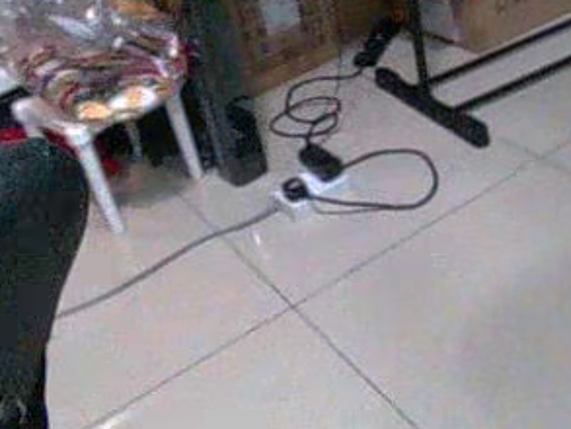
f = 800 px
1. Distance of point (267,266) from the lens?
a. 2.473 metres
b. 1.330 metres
b.
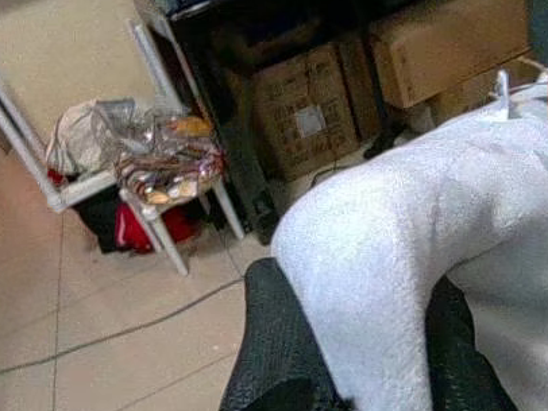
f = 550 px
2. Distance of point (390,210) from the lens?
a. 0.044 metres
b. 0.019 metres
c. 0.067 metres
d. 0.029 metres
c.
